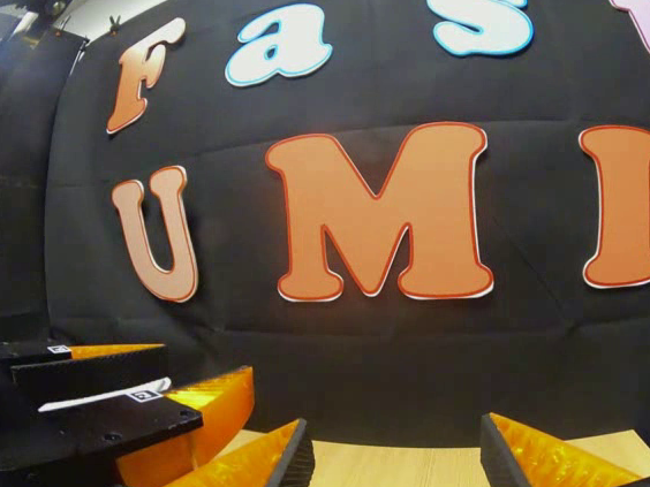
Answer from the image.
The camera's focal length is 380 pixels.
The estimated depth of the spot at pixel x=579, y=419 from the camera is 52.0 cm.
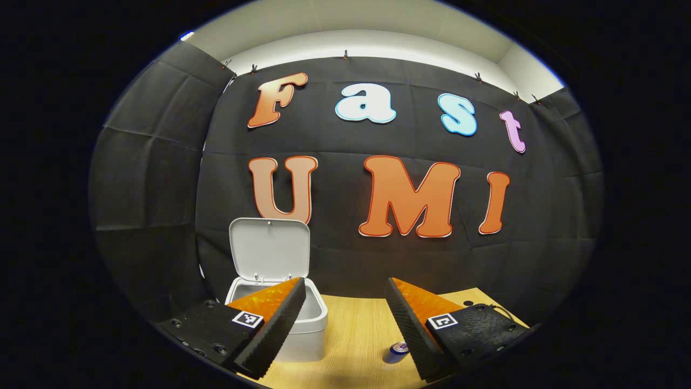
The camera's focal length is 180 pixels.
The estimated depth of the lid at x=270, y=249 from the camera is 38.6 cm.
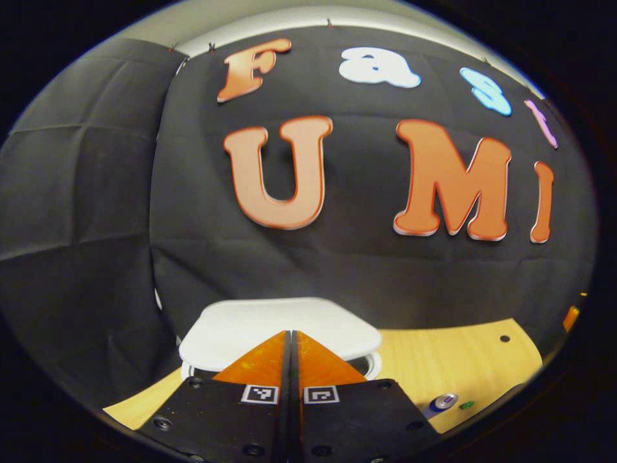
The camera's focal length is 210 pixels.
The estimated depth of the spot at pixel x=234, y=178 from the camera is 53.3 cm.
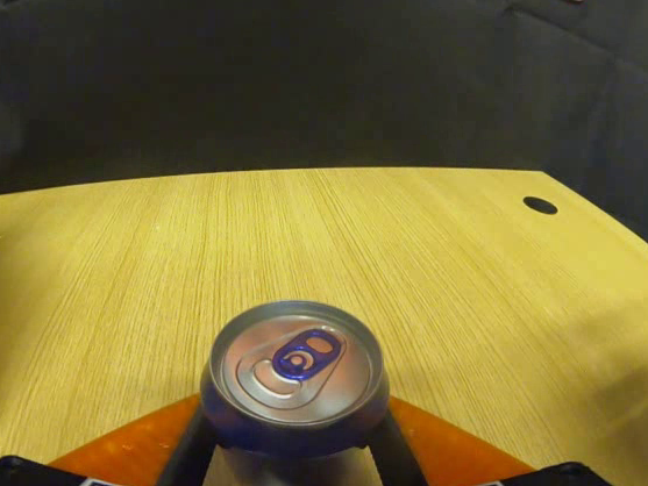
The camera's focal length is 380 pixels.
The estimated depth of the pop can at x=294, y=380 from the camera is 10.8 cm.
